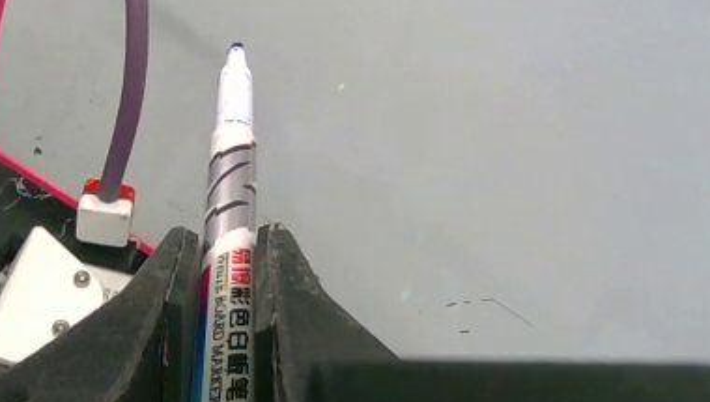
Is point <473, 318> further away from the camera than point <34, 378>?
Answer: yes
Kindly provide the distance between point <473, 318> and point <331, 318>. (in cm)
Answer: 28.5cm
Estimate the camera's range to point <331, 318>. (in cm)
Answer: 10.0cm
